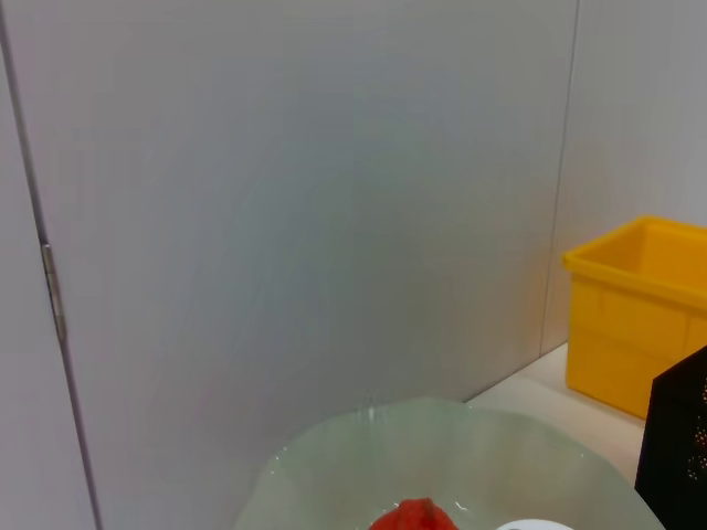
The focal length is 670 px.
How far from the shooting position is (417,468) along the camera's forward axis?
434mm

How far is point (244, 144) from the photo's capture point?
0.336 metres

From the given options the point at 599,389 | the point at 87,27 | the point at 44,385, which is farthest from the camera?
the point at 599,389

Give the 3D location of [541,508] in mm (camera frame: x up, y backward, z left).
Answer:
(-144, -403, -116)

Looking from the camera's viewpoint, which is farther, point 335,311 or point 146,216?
point 335,311

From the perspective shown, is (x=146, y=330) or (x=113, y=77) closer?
(x=113, y=77)

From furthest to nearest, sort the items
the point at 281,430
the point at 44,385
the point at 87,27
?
1. the point at 281,430
2. the point at 44,385
3. the point at 87,27

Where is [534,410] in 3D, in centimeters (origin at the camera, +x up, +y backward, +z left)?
(-11.4, -53.6, -14.9)

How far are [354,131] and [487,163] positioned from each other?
0.133 m

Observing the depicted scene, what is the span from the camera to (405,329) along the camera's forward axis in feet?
1.534

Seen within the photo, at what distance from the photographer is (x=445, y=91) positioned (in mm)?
424

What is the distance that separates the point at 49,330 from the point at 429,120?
0.251 m

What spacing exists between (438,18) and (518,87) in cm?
10.1

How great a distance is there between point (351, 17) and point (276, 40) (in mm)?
51

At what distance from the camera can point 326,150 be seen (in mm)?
373

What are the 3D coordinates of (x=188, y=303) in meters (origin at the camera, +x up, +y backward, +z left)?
(-0.018, -0.342, 0.080)

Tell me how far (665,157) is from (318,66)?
0.461 metres

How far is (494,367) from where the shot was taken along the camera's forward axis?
564mm

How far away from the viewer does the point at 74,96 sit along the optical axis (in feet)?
0.906

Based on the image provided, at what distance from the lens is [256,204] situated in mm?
351

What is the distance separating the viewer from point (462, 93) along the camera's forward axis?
43.5 cm

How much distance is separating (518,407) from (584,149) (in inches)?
8.64

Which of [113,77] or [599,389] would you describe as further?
[599,389]
